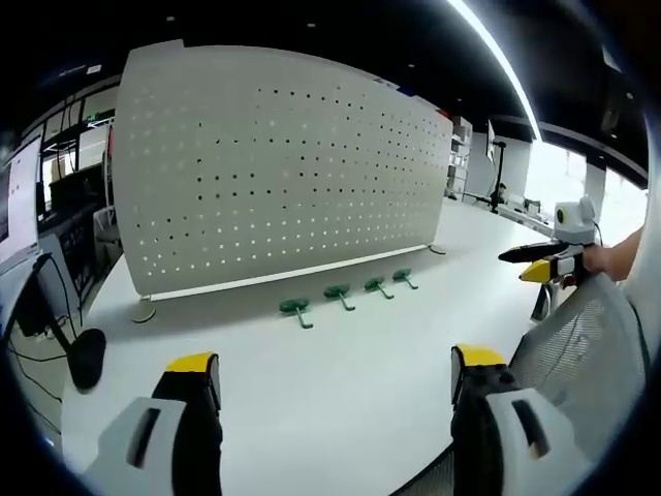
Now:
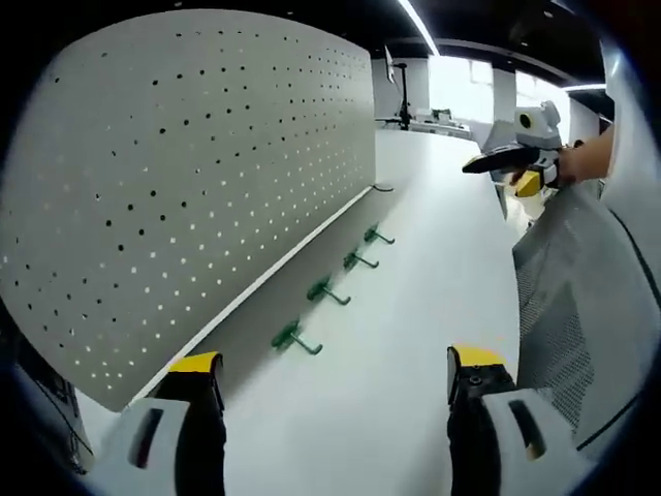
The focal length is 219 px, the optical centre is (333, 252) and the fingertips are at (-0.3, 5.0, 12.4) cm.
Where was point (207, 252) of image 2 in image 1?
[269, 231]
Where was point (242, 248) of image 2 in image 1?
[296, 241]
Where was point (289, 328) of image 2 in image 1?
[297, 304]
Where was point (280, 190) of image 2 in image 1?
[341, 214]
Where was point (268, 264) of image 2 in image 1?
[309, 263]
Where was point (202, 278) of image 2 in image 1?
[259, 245]
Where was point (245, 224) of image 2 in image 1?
[305, 225]
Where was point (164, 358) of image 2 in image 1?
[201, 282]
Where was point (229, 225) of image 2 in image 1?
[293, 220]
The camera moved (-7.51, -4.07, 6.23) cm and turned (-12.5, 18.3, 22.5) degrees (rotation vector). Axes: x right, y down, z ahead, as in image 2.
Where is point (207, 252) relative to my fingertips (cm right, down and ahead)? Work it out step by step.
Same point in image 1: (269, 231)
Lens distortion: too large to triangulate
Depth by eye ≈ 21.4 cm
Right of the camera ≈ -14.0 cm
Down from the camera ≈ 0.0 cm
From the fingertips = (right, down, depth) - fingertips = (-14.0, 0.0, 21.4) - (-0.3, 5.0, 12.4) = (-13.7, -5.0, 9.0) cm
Is that point where the fingertips would close? no
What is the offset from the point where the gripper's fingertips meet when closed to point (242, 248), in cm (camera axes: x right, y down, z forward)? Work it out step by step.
Same point in image 1: (296, 241)
Lens distortion: too large to triangulate
Depth by eye ≈ 25.8 cm
Right of the camera ≈ -11.4 cm
Down from the camera ≈ -0.5 cm
From the fingertips = (right, down, depth) - fingertips = (-11.4, -0.5, 25.8) - (-0.3, 5.0, 12.4) = (-11.1, -5.5, 13.4) cm
Is that point where the fingertips would close? no
